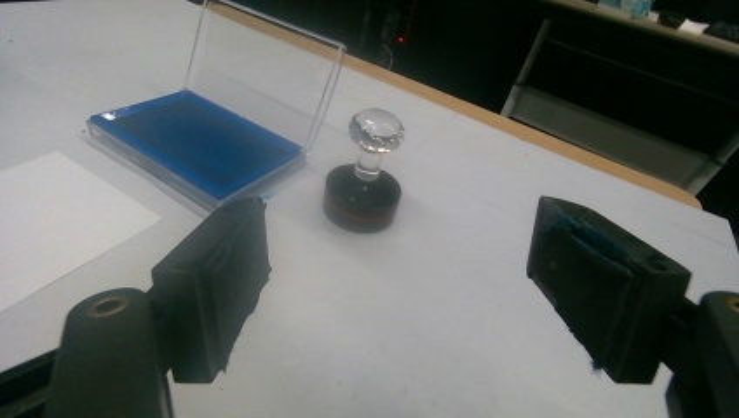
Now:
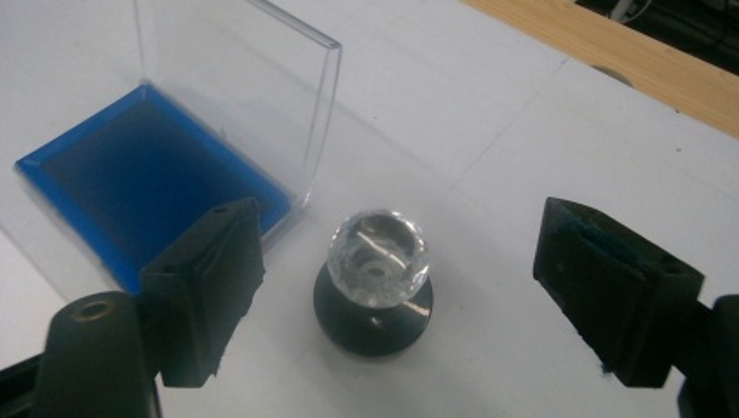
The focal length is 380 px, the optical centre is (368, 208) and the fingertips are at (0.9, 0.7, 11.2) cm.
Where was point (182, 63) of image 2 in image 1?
[218, 76]
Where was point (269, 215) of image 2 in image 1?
[283, 157]
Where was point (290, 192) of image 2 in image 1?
[298, 145]
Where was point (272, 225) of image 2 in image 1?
[286, 162]
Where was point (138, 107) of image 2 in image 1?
[180, 101]
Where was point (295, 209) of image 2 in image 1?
[302, 155]
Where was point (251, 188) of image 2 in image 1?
[269, 143]
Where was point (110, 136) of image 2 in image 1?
[162, 113]
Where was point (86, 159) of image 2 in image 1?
[146, 121]
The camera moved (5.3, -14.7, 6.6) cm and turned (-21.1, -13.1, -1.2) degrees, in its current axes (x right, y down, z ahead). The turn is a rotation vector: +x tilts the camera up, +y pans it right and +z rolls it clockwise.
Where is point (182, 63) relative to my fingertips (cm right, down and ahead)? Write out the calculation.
Match in image 1: (218, 76)
Lens distortion: small
Corrected for the turn = (218, 76) rotated by (21.1, 13.1, 1.2) degrees = (295, -99)
Disparity in y = -99 - 63 = -162 px
Pixels from centre = -99 - 208 = -307 px
Depth = (focal length · move down - pixels from centre · move ahead) / disparity = (380 · (-14.7) - (-307) · 6.6) / (-162) = (-5586 - (-2026.2)) / (-162) = -3559.8 / (-162) = 22.0 cm
Right of the camera ≈ -10.9 cm
Down from the camera ≈ -8.5 cm
Offset = (right, down, depth) - fingertips = (-10.9, -8.5, 22.0) - (0.9, 0.7, 11.2) = (-11.8, -9.2, 10.8) cm
Between the fingers? no
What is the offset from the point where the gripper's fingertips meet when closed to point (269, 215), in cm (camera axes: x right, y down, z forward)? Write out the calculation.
Match in image 1: (283, 157)
Lens distortion: small
Corrected for the turn = (283, 157) rotated by (21.1, 13.1, 1.2) degrees = (370, 1)
Disparity in y = 1 - 215 = -214 px
Pixels from centre = 1 - 208 = -207 px
Depth = (focal length · move down - pixels from centre · move ahead) / disparity = (380 · (-14.7) - (-207) · 6.6) / (-214) = (-5586 - (-1366.2)) / (-214) = -4219.8 / (-214) = 19.7 cm
Right of the camera = (x - centre x) · depth / focal length = (269 - 368) · 19.7 / 380 = -5.1 cm
Down from the camera = (y - centre y) · depth / focal length = (215 - 208) · 19.7 / 380 = 0.4 cm
Offset = (right, down, depth) - fingertips = (-5.1, 0.4, 19.7) - (0.9, 0.7, 11.2) = (-6.0, -0.3, 8.5) cm
Between the fingers? no
